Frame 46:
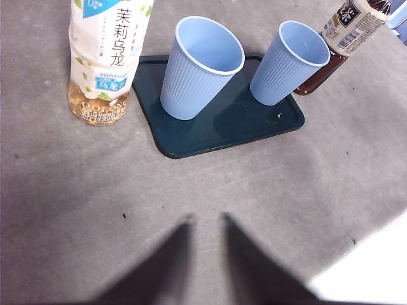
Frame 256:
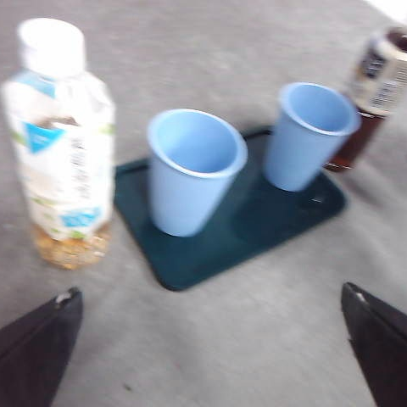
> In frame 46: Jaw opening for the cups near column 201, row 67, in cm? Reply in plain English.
The estimated width of the cups near column 201, row 67 is 7.5 centimetres.
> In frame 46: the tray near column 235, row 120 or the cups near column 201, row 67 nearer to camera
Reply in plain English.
For the tray near column 235, row 120 versus the cups near column 201, row 67, closer to the camera is the cups.
